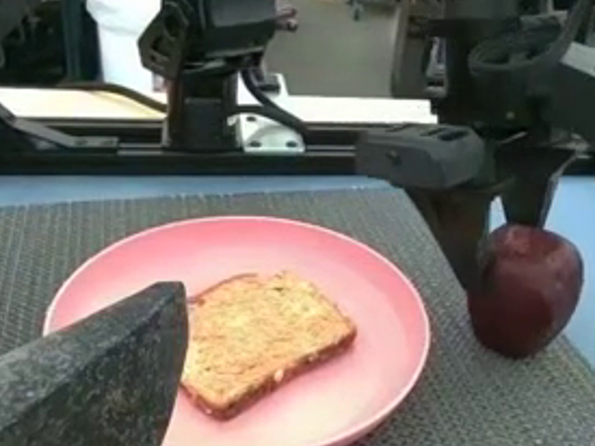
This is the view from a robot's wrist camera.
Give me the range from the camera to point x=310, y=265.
17.0 in

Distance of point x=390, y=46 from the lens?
134.0 in

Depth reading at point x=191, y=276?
16.5 in

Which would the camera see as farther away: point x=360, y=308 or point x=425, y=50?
Point x=425, y=50

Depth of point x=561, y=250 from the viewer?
14.4 in

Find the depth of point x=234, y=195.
21.0 in

